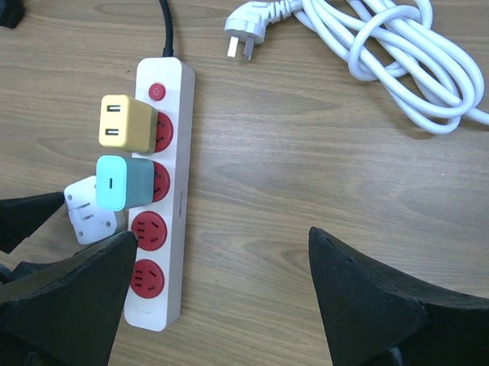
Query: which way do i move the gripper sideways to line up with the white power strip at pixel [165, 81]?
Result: left
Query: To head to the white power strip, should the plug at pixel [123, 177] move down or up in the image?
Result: up
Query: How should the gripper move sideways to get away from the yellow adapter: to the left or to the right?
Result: right
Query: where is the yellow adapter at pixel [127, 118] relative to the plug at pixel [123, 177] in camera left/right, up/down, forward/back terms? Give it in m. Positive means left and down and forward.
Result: [-0.003, -0.044, -0.002]
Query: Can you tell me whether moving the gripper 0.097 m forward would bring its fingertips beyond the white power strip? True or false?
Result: False.
